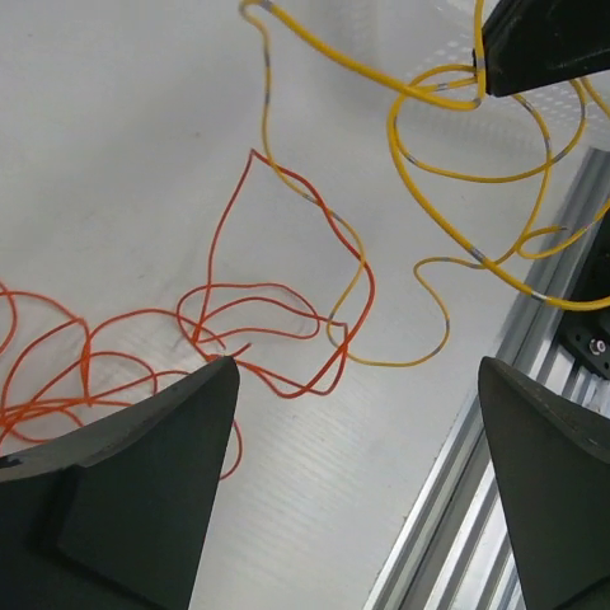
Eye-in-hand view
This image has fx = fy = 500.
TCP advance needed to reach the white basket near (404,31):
12 inches
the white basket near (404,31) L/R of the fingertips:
right
